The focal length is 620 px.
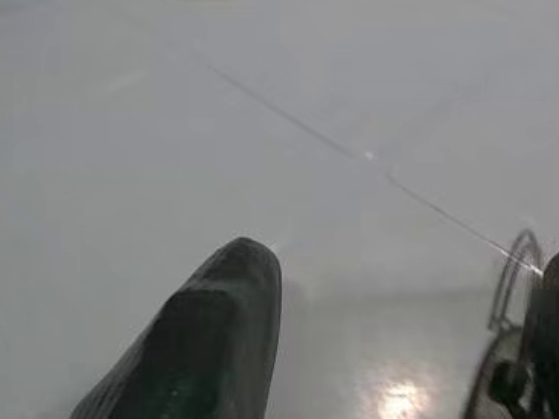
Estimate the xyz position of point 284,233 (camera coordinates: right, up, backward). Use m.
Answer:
(0.001, -0.006, -0.152)

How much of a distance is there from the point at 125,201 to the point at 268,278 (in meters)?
0.084

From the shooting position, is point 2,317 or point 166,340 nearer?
point 166,340

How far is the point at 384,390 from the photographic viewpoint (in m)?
0.111

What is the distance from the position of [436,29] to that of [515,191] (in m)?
0.107

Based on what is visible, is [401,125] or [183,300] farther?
[401,125]

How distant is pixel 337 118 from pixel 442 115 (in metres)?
0.033

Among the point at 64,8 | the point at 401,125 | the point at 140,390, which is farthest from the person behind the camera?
the point at 64,8

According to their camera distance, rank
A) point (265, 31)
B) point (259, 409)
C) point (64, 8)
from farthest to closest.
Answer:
1. point (64, 8)
2. point (265, 31)
3. point (259, 409)

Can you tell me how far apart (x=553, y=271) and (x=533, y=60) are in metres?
0.128

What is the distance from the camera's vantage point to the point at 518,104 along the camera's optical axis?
0.181 m

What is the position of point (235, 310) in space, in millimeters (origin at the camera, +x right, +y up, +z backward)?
(-5, -13, -78)

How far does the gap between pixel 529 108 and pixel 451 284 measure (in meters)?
0.079

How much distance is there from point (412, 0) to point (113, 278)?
7.10 inches

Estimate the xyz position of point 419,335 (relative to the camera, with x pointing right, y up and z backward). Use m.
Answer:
(0.028, -0.025, -0.119)

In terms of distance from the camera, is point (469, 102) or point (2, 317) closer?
point (2, 317)

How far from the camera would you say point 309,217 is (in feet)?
0.510

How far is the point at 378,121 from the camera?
18.7cm

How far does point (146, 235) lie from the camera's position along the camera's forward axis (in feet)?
0.530

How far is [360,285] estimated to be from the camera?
13.3 cm

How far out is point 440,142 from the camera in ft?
0.565

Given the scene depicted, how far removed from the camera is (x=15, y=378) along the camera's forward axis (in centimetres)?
13.1

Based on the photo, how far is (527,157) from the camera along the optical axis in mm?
159
